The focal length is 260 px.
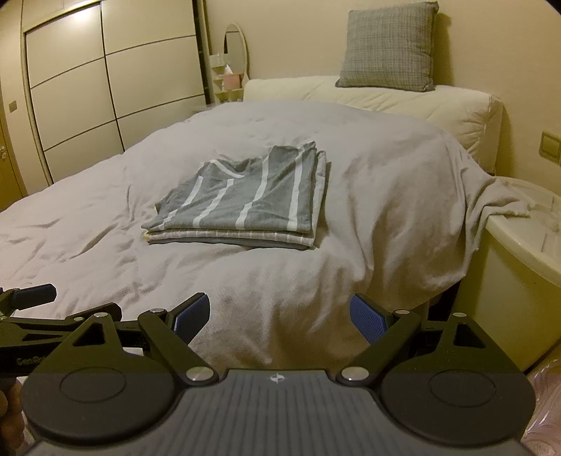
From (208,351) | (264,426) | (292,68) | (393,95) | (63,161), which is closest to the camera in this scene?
(264,426)

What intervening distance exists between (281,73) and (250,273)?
4.431 feet

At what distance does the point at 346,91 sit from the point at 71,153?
6.667ft

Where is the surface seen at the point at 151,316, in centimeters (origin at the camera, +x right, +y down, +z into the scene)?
(-4.6, 2.7, 8.5)

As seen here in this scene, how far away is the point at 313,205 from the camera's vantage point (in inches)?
15.69

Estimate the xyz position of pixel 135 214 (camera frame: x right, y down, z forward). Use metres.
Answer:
(-0.338, -0.063, 0.560)

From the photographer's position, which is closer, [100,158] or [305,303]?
[305,303]

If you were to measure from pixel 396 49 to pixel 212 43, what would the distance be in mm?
1647

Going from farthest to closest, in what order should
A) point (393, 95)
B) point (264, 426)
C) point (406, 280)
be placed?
point (393, 95) → point (406, 280) → point (264, 426)

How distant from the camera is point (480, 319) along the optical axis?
480mm

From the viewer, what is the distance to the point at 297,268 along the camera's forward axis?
1.085 ft

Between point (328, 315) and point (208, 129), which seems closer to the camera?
point (328, 315)

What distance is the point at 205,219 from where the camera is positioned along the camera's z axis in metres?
0.39

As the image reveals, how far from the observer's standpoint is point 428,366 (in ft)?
0.18

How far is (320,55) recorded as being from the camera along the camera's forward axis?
39.38 inches

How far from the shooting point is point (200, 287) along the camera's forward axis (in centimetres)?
31.2

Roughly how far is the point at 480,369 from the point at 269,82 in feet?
4.78

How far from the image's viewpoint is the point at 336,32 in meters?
0.87

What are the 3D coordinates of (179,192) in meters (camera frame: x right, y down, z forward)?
(-0.194, -0.095, 0.489)

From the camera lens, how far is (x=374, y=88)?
2.446 feet

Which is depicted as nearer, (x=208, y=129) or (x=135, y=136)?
(x=208, y=129)

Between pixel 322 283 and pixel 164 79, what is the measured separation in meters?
2.05

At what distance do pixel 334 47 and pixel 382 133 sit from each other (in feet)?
2.35
